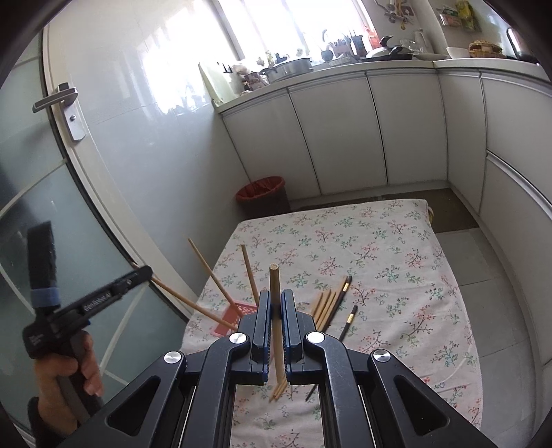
Work out how far point (331, 278) is from the camera's viewpoint. Measure in m.
0.451m
Please give distance of point (331, 278) from point (299, 259). Measure in m.
0.105m
As seen in the photo, which lies farther from the camera: point (269, 87) or point (394, 344)?
point (269, 87)
Find the distance between point (272, 96) and the camera. Measure in m.
0.886m
Depth of point (226, 287) minus depth of point (412, 319) (m)?
0.240m
